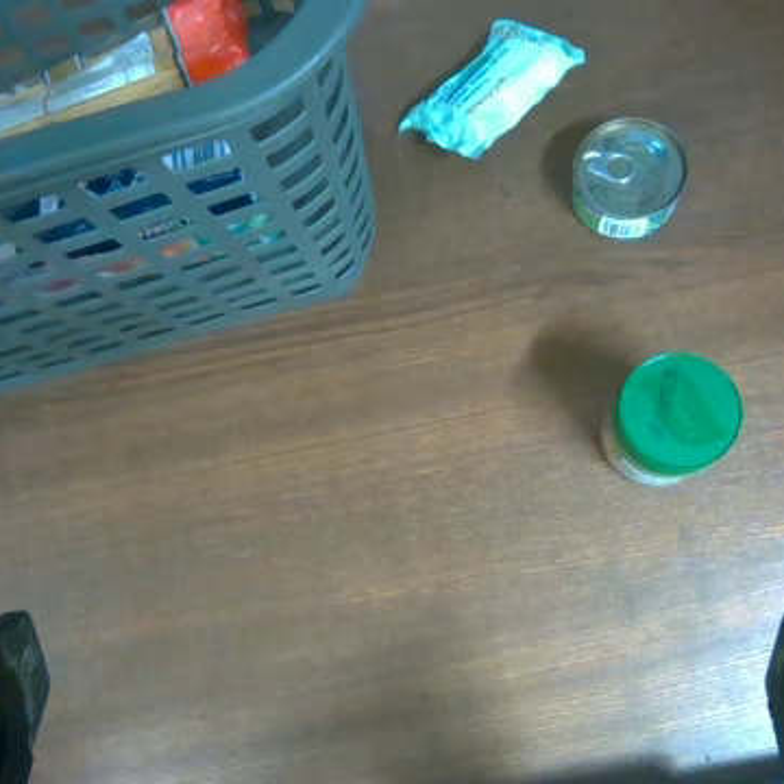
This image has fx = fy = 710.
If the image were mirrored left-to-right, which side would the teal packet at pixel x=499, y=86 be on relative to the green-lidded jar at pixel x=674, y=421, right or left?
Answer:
right
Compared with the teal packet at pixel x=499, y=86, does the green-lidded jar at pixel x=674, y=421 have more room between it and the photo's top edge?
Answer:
yes
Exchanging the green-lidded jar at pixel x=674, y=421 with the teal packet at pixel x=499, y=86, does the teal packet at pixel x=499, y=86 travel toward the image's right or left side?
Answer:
right
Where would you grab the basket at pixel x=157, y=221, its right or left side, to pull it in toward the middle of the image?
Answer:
right
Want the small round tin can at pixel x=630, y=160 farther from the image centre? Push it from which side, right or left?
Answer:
left
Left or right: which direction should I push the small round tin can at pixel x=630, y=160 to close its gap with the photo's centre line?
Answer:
left
